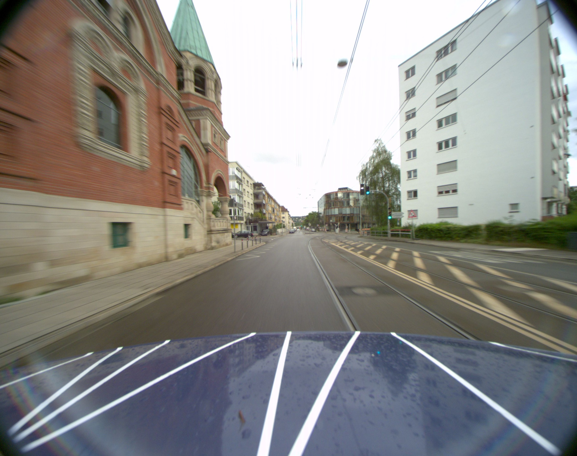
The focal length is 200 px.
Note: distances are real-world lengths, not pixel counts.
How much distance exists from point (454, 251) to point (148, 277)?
16.9 metres

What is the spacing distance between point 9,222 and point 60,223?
1.07 meters

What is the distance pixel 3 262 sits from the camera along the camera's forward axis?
4.48 meters

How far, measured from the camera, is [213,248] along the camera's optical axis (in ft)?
50.6

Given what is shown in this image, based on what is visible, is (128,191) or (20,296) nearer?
(20,296)

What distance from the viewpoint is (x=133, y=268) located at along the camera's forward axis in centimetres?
812

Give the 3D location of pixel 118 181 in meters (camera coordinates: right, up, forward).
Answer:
(-6.42, 1.83, 7.61)

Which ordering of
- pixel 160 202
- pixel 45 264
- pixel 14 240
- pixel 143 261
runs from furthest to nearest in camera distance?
pixel 160 202 → pixel 143 261 → pixel 45 264 → pixel 14 240

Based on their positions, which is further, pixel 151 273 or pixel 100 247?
pixel 151 273

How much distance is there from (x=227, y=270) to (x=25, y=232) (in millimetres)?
5710

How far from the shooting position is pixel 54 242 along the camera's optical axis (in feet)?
18.2

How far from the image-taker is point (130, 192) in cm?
813

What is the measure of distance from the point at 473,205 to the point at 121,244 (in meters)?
31.2

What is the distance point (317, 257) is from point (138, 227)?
8571 millimetres

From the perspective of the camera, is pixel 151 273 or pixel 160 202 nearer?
pixel 151 273

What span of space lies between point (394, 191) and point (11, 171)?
1684 inches

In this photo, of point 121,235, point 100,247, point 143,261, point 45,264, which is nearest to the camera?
point 45,264

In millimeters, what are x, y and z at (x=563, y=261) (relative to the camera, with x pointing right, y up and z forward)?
(11099, -1245, 8209)

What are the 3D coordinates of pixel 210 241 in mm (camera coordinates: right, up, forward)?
(-5941, -809, 15240)

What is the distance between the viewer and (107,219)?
7.09 m

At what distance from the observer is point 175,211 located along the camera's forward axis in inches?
427

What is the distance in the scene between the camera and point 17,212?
4.73m

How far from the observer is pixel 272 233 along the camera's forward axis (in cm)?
5075
